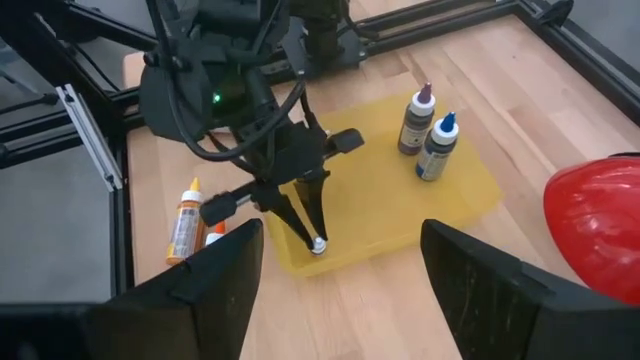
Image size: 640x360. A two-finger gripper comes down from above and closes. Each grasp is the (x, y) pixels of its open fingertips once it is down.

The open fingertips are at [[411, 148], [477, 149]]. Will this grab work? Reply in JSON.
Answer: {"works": false, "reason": "slips"}

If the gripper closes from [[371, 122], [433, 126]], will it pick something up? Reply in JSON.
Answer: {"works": false, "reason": "finger_hits_object"}

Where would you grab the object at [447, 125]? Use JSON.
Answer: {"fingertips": [[420, 127], [466, 144]]}

